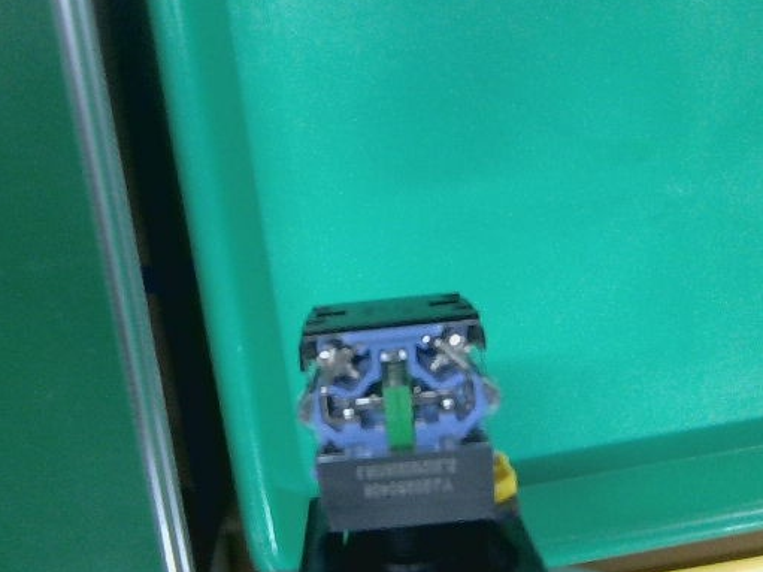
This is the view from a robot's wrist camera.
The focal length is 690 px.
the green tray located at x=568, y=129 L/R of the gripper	right
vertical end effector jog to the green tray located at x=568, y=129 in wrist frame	up by 10.4 centimeters
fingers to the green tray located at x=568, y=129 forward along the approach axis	9.6 centimeters
